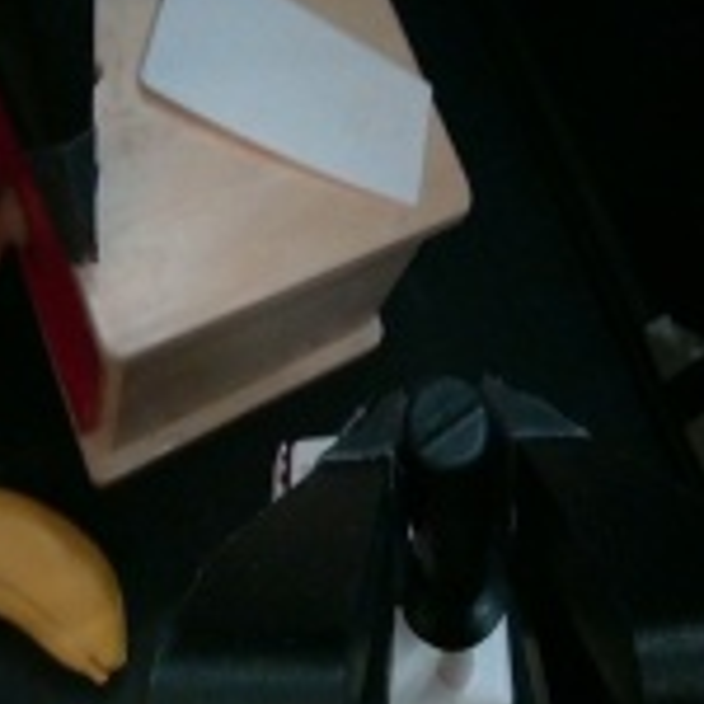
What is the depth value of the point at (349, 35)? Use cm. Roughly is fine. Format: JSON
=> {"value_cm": 29}
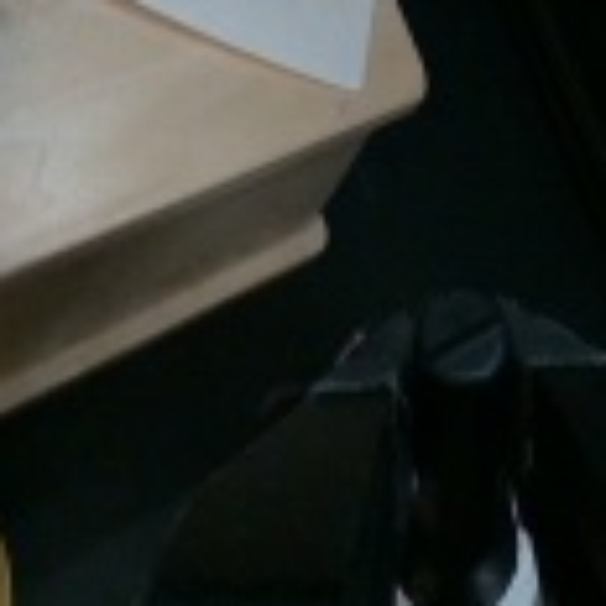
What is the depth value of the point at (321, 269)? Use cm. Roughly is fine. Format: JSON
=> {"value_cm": 35}
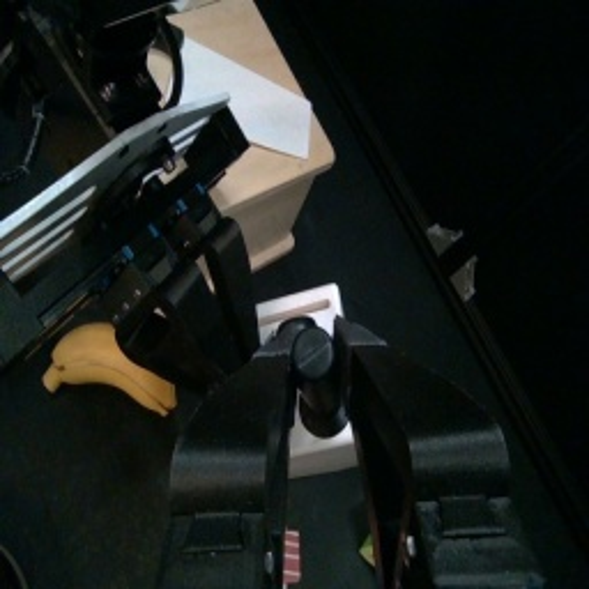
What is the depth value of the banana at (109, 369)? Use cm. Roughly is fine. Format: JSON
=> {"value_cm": 24}
